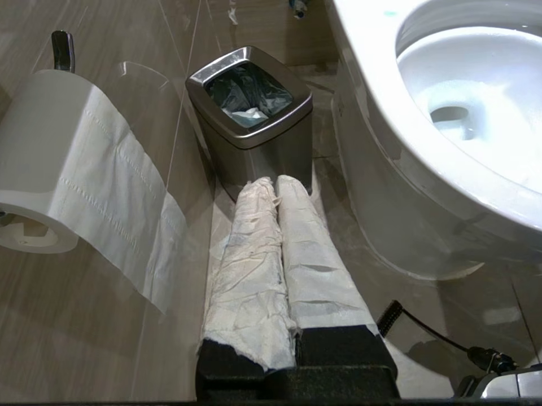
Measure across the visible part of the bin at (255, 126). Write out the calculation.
Physical size ≈ 21.8 cm
Opposite edges: (206, 144), (312, 107)
Size in the image = √((312 - 206)² + (144 - 107)²) = 112 px
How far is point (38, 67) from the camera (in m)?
0.317
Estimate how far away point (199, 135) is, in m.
0.833
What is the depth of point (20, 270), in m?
0.290
